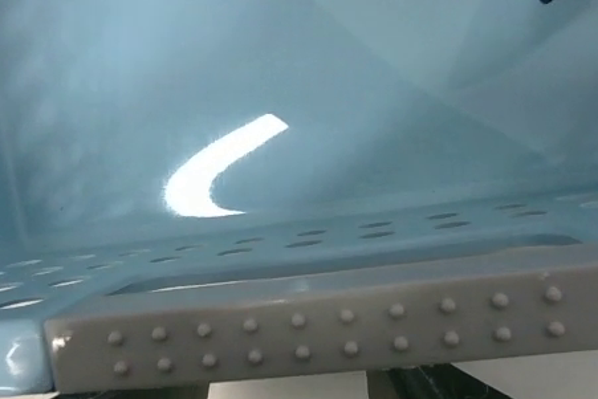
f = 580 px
- how far sideways is the basket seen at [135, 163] from the tool tip
Answer in centimetres.
- left 4.4 centimetres
- Tell me how much farther the gripper must advance to line up with the basket. Answer in centimetres.
- 4.5 centimetres
